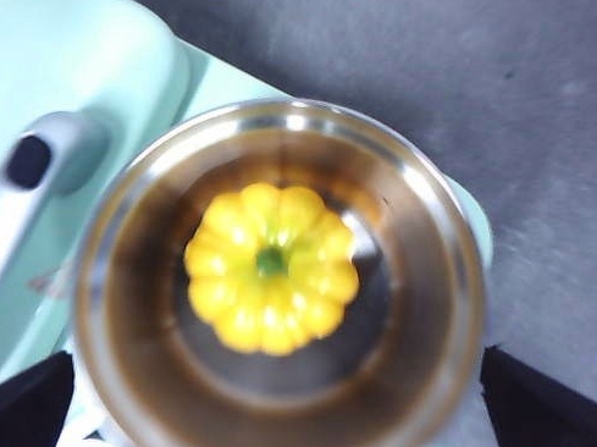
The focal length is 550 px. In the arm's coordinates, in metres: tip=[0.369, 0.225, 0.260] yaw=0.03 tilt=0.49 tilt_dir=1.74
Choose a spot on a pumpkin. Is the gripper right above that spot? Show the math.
Pumpkin: pixel (270, 266)
Where the gripper would land: (295, 334)
Gap right in the image ≈ -0.011 m
Gap up in the image ≈ 0.028 m
Image right, in the arm's axes = (cos(yaw), sin(yaw)) = (cos(0.03), sin(0.03)) = (1.000, 0.030)
Image up, in the arm's axes = (-sin(yaw), cos(yaw)) = (-0.030, 1.000)
Move = gap right × image right + gap up × image up = -0.011 × (1.000, 0.030) + 0.028 × (-0.030, 1.000) = (-0.012, 0.028) m
Goal = tip + move = (0.369, 0.225) + (-0.012, 0.028) = (0.357, 0.253) m
Length of the move = √((-0.012)² + 0.028²) = 0.030 m
Lined up (within 0.02 m)? 0.030 ≥ 0.02, so no
